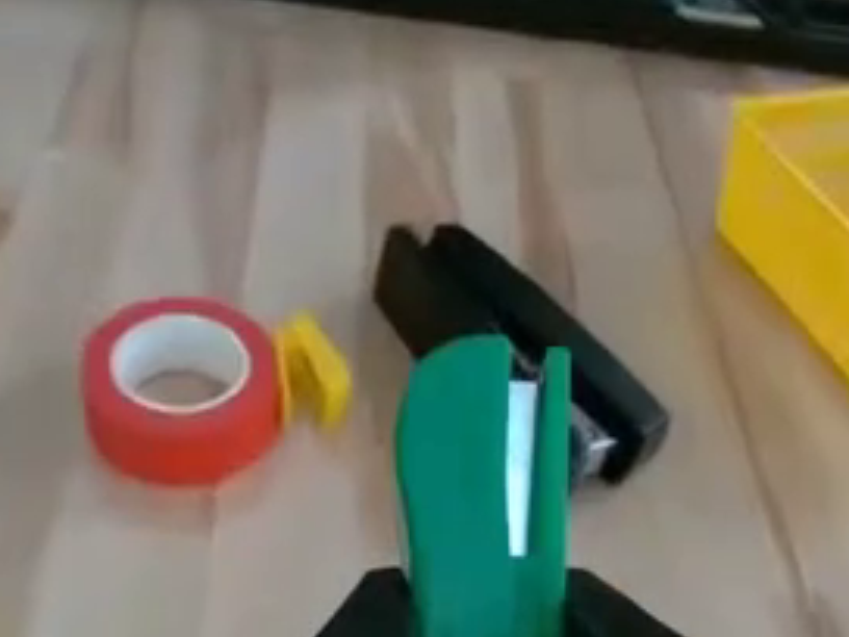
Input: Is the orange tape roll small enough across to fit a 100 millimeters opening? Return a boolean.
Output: true
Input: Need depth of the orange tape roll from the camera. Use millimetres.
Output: 306 millimeters
